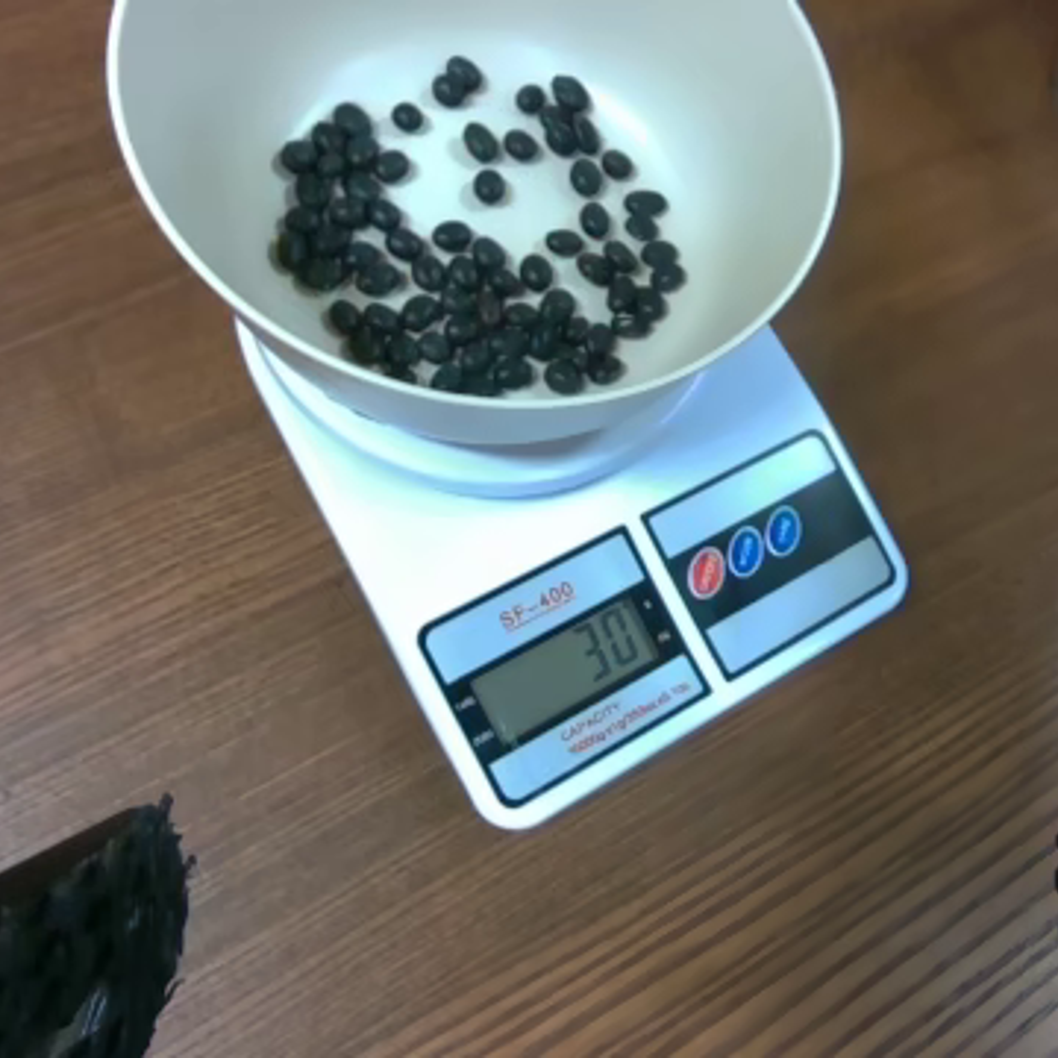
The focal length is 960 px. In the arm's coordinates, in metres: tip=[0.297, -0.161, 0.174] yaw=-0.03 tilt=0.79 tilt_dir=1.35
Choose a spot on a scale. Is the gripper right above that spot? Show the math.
Scale: pixel (609, 571)
Spot straight below the gripper: (519, 852)
Gap right in the picture ≈ 0.021 m
Gap up in the picture ≈ 0.078 m
Picture right, in the arm's axes = (cos(yaw), sin(yaw)) = (cos(-0.03), sin(-0.03)) = (1.000, -0.030)
Picture up, in the arm's axes = (-sin(yaw), cos(yaw)) = (0.030, 1.000)
Move = gap right · picture right + gap up · picture up = 0.021 · (1.000, -0.030) + 0.078 · (0.030, 1.000) = (0.023, 0.077) m
Goal = tip + move = (0.297, -0.161) + (0.023, 0.077) = (0.320, -0.084) m
Length of the move = √(0.023² + 0.077²) = 0.080 m
Lined up (within 0.02 m)? 0.080 ≥ 0.02, so no
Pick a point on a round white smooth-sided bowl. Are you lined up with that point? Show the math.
Round white smooth-sided bowl: pixel (700, 72)
Spot straight below the gripper: (519, 852)
Gap right in the picture ≈ 0.037 m
Gap up in the picture ≈ 0.215 m
Picture right, in the arm's axes = (cos(yaw), sin(yaw)) = (cos(-0.03), sin(-0.03)) = (1.000, -0.030)
Picture up, in the arm's axes = (-sin(yaw), cos(yaw)) = (0.030, 1.000)
Move = gap right · picture right + gap up · picture up = 0.037 · (1.000, -0.030) + 0.215 · (0.030, 1.000) = (0.043, 0.214) m
Goal = tip + move = (0.297, -0.161) + (0.043, 0.214) = (0.340, 0.053) m
Length of the move = √(0.043² + 0.214²) = 0.218 m
Lined up (within 0.02 m)? 0.218 ≥ 0.02, so no
